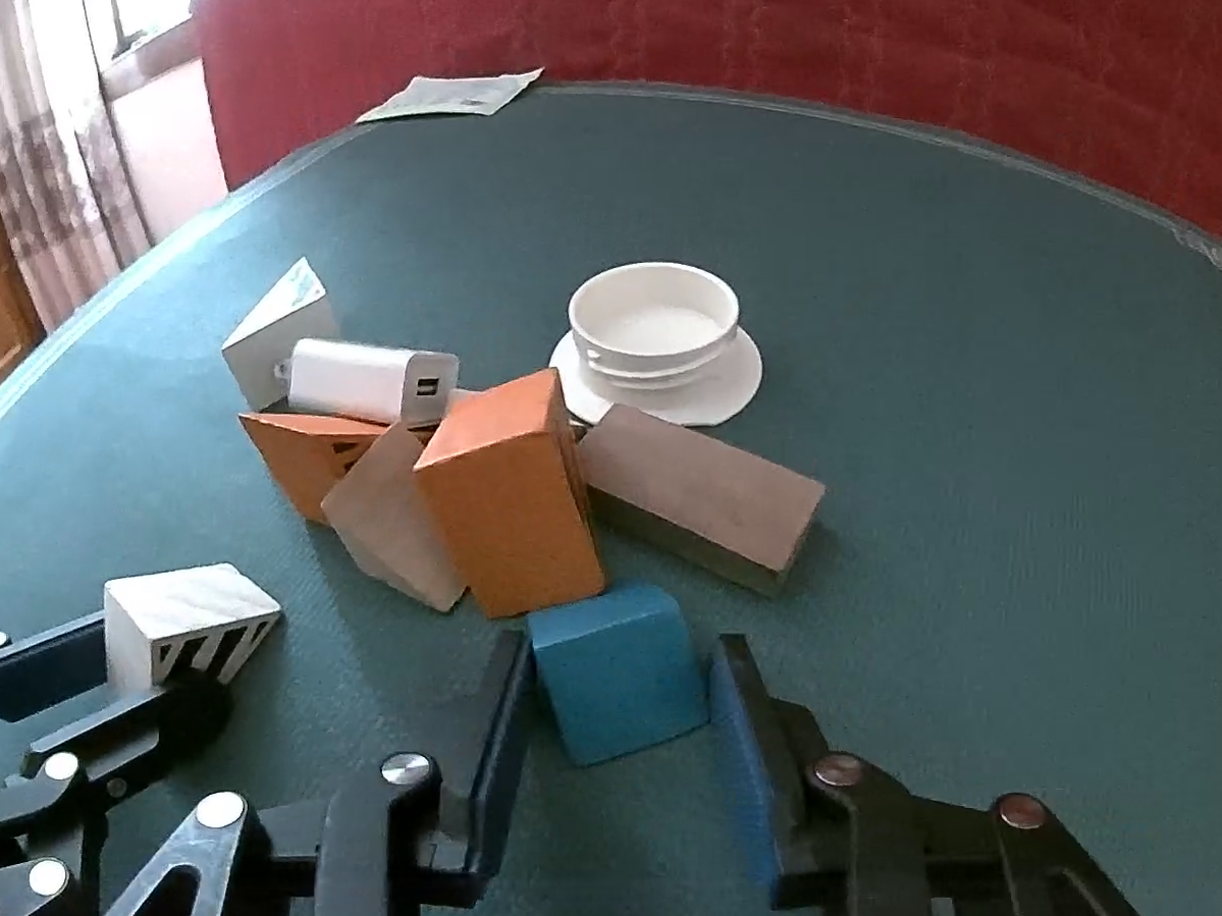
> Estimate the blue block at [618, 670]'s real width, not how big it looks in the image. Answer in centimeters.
I'd say 3.0 cm.
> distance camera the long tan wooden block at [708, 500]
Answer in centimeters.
It's about 14.4 cm away.
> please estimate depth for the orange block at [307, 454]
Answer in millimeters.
It's 136 mm away.
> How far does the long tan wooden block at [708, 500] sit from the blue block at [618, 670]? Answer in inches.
Around 1.8 in.
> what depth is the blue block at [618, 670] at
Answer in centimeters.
About 12.1 cm.
